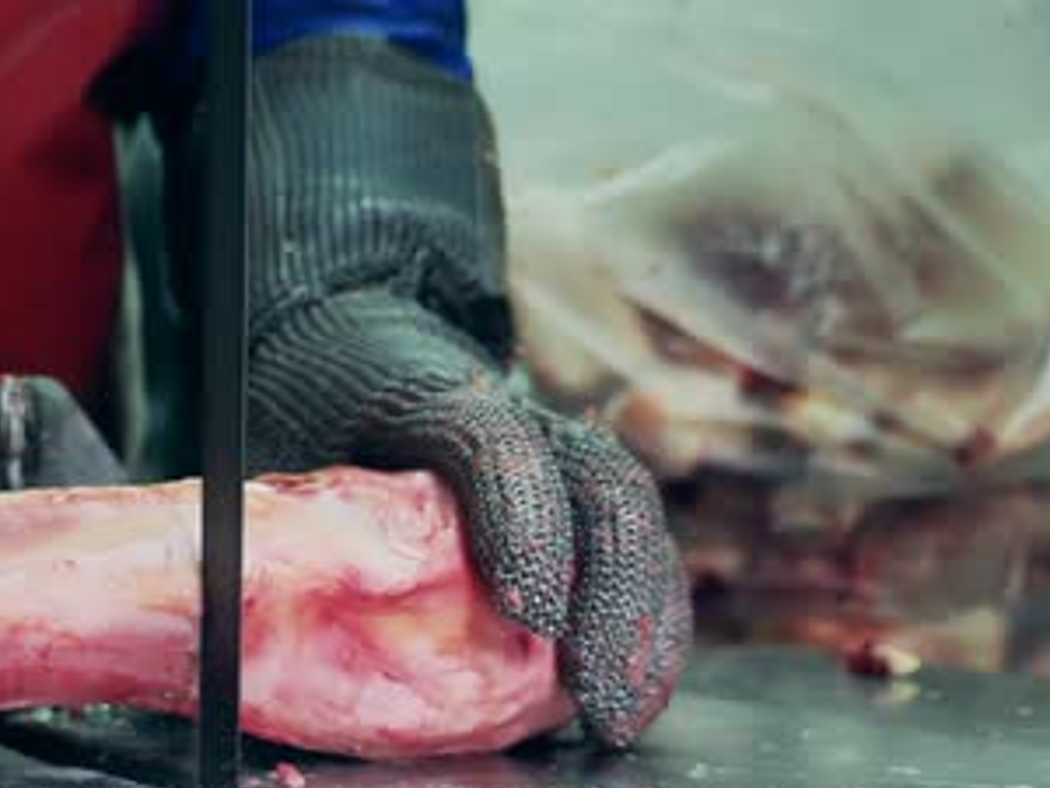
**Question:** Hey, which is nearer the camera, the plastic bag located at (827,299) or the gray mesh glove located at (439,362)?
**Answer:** The gray mesh glove.

